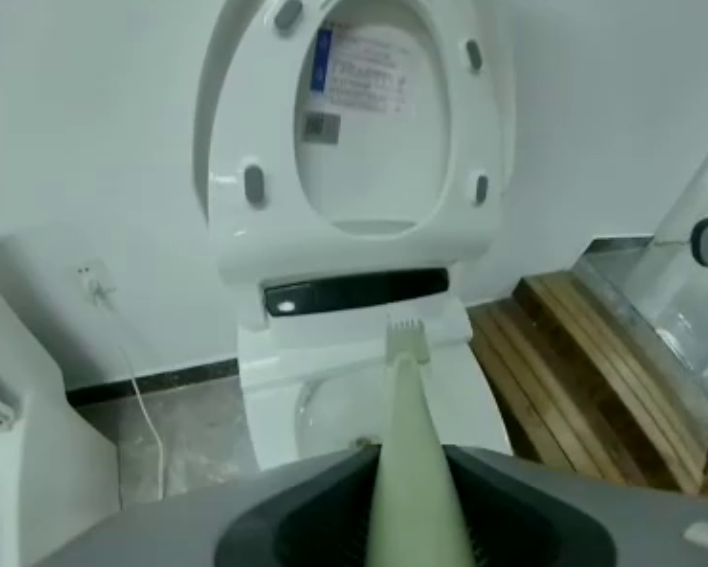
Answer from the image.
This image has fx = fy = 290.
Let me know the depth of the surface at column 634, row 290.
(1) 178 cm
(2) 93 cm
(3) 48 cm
2
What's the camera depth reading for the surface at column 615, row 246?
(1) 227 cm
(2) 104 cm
2
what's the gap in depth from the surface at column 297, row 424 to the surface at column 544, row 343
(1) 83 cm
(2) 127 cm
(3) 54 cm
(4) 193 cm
3
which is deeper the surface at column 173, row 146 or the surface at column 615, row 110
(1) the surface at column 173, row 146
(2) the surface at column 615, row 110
2
